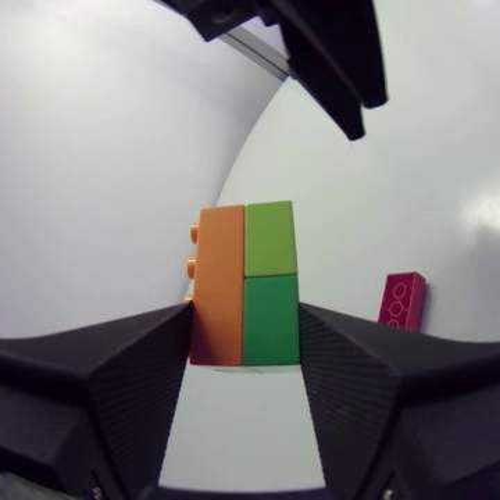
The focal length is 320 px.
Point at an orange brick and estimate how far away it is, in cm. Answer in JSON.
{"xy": [217, 235], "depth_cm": 11.6}
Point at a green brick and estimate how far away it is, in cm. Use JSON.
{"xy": [270, 242], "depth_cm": 11.2}
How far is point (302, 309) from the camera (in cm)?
9.3
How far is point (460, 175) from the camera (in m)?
0.245
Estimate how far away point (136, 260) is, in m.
0.742
